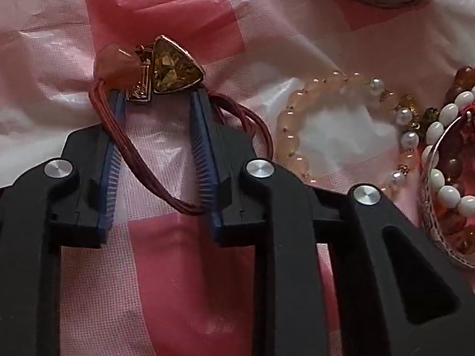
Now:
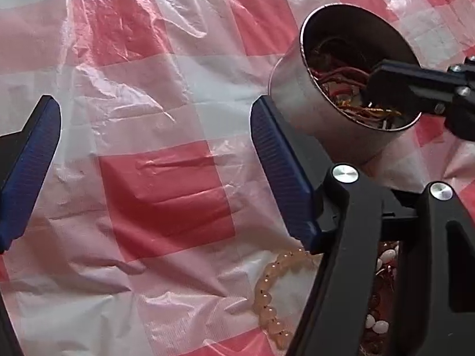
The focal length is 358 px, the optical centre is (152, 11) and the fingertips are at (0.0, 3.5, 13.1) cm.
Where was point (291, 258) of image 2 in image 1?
[324, 86]
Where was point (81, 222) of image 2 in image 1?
[57, 37]
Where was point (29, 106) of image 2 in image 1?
out of view
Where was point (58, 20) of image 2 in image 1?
out of view
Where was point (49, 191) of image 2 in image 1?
[21, 1]
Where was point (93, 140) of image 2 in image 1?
out of view
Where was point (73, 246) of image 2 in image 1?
[43, 61]
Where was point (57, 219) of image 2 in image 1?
[29, 31]
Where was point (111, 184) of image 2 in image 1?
out of view
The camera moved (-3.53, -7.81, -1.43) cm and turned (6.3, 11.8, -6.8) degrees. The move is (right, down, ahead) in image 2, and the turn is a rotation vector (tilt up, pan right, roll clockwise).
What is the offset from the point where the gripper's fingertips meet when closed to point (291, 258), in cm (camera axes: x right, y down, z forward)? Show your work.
Same point in image 1: (324, 86)
Lens distortion: too large to triangulate
Depth ≈ 14.0 cm
Right of the camera ≈ 7.1 cm
Down from the camera ≈ 12.6 cm
From the fingertips = (right, down, depth) - fingertips = (7.1, 12.6, 14.0) - (0.0, 3.5, 13.1) = (7.1, 9.1, 0.9) cm
If I closed now, would that point be between the fingertips? no
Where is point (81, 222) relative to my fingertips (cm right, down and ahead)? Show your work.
Same point in image 1: (57, 37)
Lens distortion: too large to triangulate
Depth ≈ 13.5 cm
Right of the camera ≈ -3.1 cm
Down from the camera ≈ 9.3 cm
From the fingertips = (right, down, depth) - fingertips = (-3.1, 9.3, 13.5) - (0.0, 3.5, 13.1) = (-3.1, 5.8, 0.4) cm
If I closed now, would that point be between the fingertips? no
